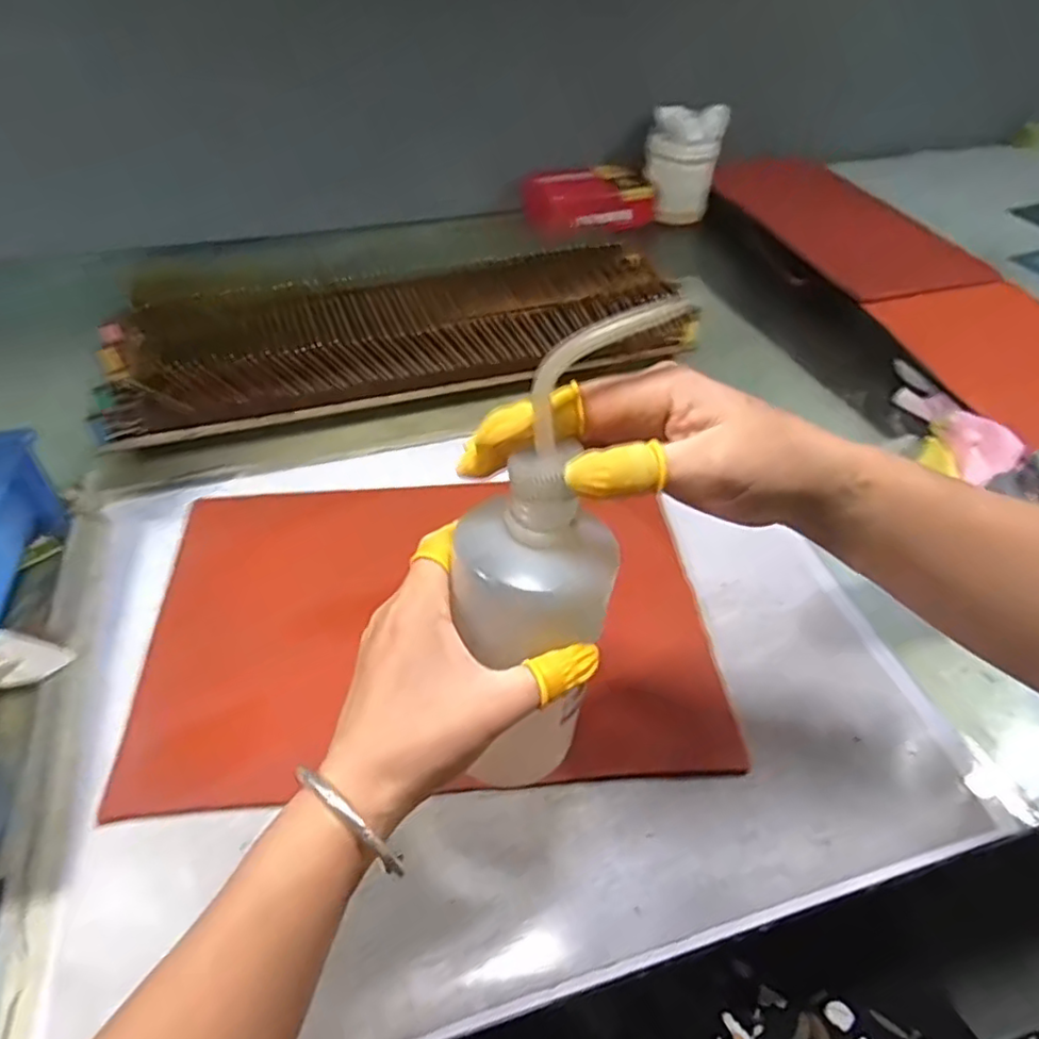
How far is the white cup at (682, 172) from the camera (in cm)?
93.7
